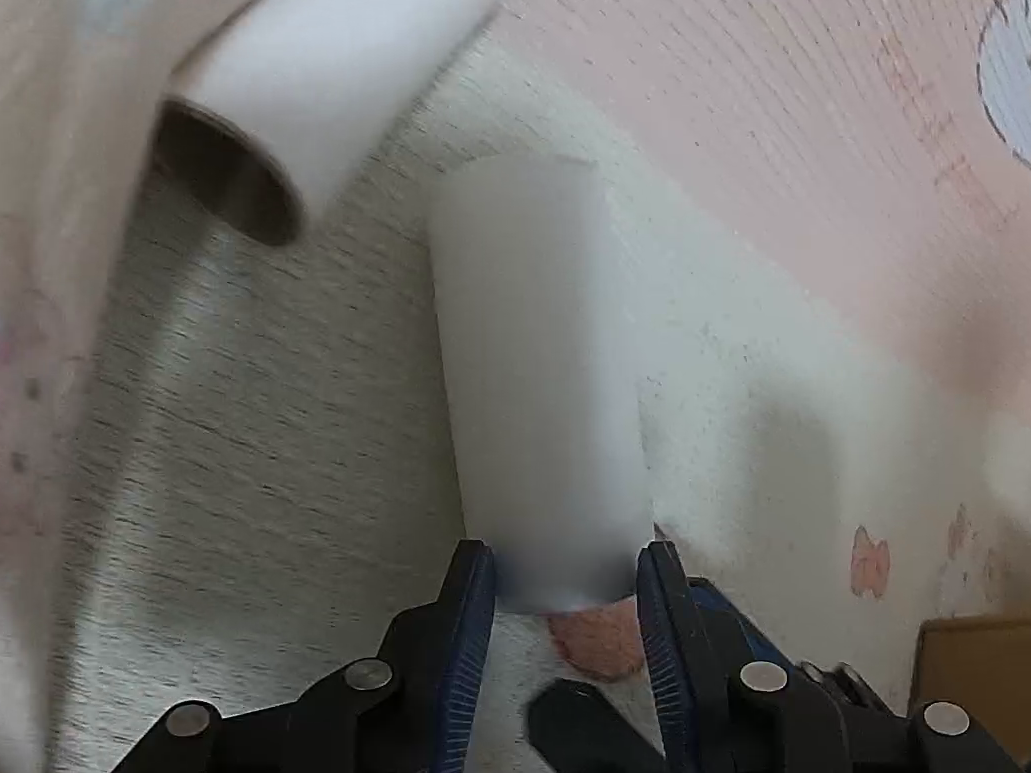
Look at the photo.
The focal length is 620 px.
Determine the length of the white paper roll at [539, 367].
Answer: Around 10.3 cm
What's the minimum gripper opening that fits around the white paper roll at [539, 367]?
Answer: Around 4.4 cm
If I'm looking through this camera, how far away is the cardboard box?
Answer: Around 29.4 cm
